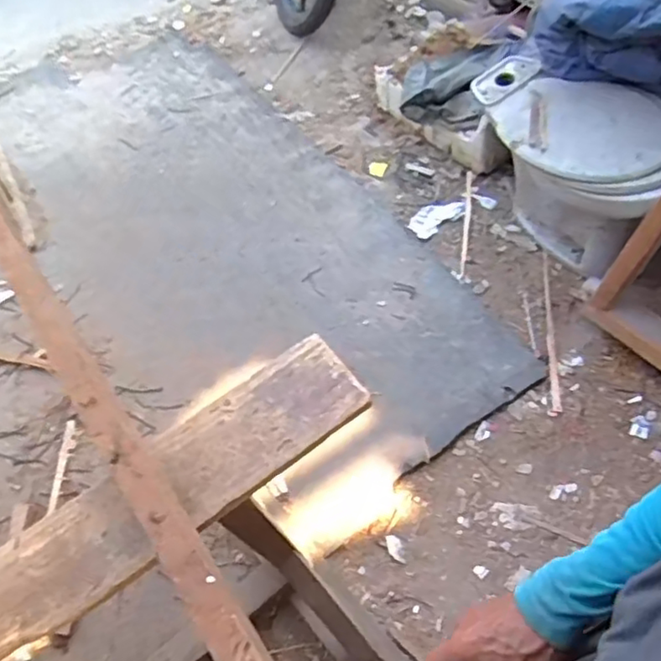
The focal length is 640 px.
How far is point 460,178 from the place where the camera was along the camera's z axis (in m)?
2.11

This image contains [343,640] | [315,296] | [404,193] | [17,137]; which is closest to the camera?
[343,640]

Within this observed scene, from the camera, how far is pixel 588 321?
1.68 metres

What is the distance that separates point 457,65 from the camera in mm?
1960

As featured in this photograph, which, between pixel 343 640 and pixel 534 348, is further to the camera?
pixel 534 348

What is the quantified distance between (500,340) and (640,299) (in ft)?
1.26

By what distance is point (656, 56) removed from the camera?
1495 millimetres

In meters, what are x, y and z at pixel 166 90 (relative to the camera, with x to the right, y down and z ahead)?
(-0.600, -0.882, 2.501)

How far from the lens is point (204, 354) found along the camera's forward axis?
1.77m

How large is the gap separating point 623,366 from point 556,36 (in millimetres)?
826

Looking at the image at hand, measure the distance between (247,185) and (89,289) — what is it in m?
0.60

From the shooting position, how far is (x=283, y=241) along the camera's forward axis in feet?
6.49

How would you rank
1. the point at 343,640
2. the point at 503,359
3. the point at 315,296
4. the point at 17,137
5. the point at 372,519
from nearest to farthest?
the point at 343,640 → the point at 372,519 → the point at 503,359 → the point at 315,296 → the point at 17,137

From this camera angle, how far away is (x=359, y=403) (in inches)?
31.71

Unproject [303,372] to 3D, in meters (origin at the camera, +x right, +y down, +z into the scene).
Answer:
(-0.034, 0.057, 0.838)

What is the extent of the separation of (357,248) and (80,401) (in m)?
1.22

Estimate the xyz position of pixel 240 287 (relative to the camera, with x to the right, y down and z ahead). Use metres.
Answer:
(-0.256, -0.120, 1.883)

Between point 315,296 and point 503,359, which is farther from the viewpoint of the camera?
point 315,296

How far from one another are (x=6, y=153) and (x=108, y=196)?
0.50 meters

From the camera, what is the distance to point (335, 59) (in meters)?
2.52

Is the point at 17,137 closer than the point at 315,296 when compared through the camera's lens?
No

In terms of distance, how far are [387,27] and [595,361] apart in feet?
5.47

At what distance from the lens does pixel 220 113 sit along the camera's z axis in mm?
2349
